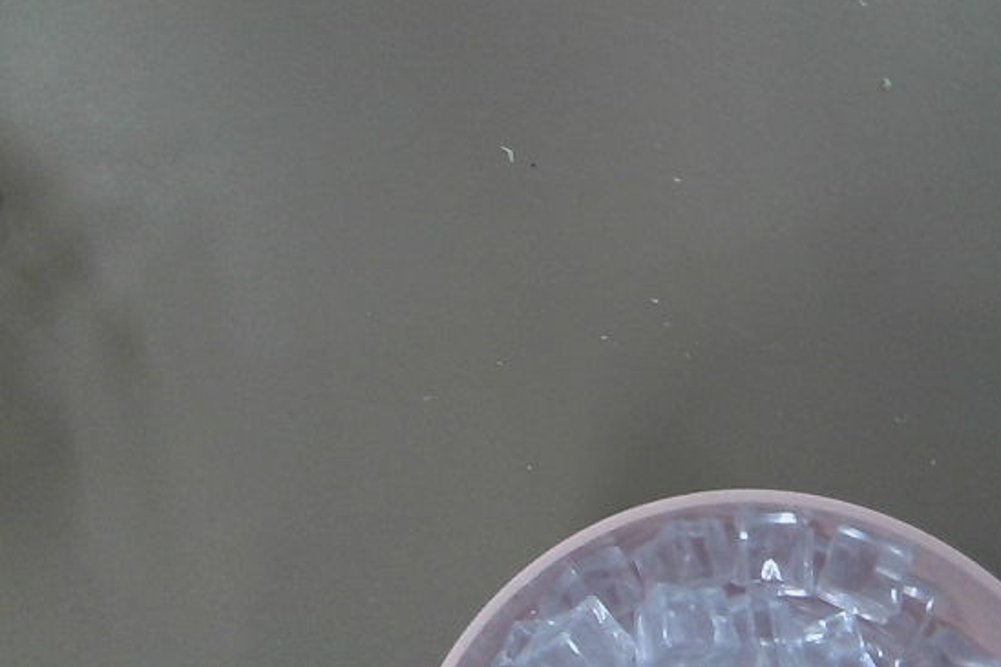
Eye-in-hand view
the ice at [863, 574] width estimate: 0.9 inches.
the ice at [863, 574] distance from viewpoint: 9.6 inches.
